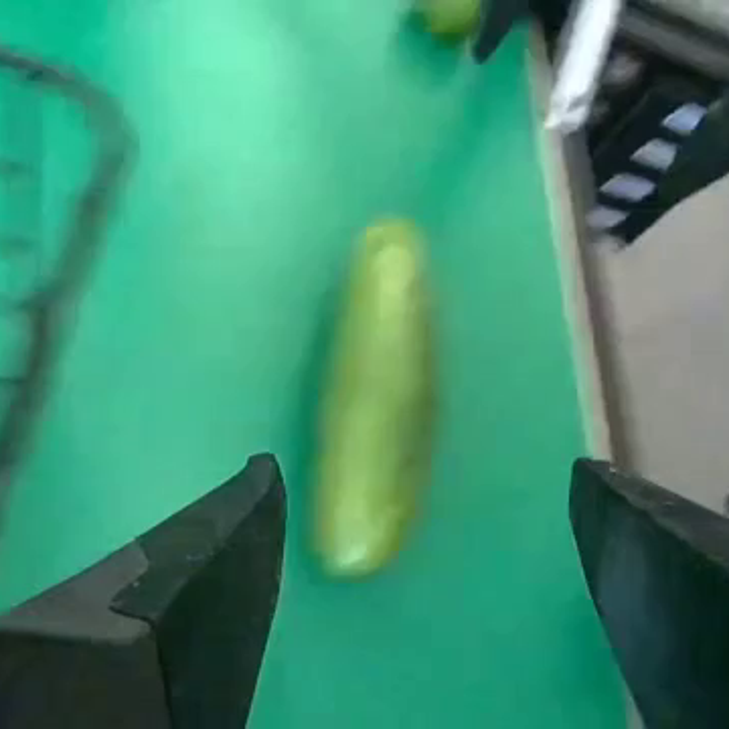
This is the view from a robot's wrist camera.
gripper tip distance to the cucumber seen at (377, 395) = 5.7 inches
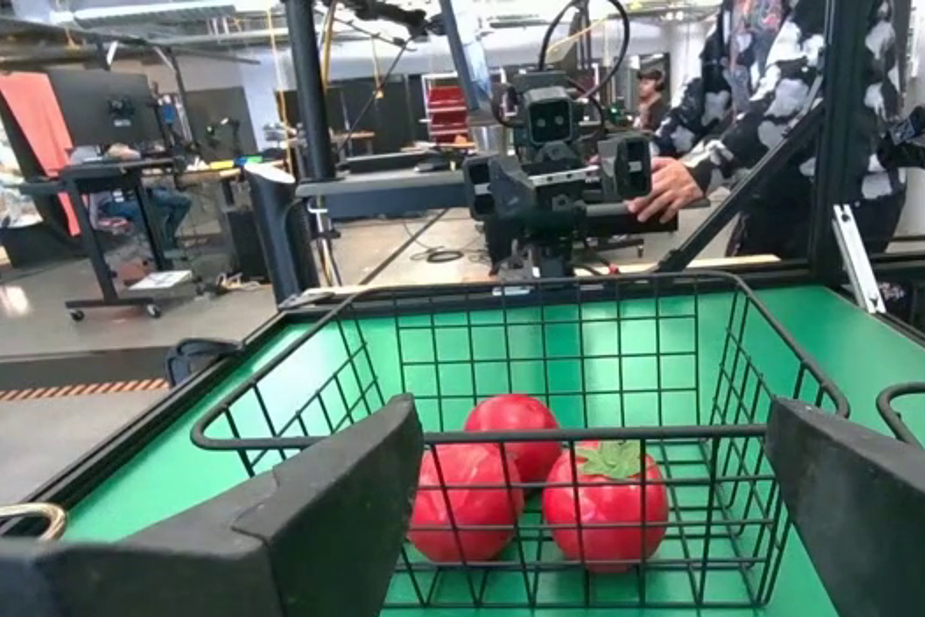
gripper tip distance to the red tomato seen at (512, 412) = 10.5 inches
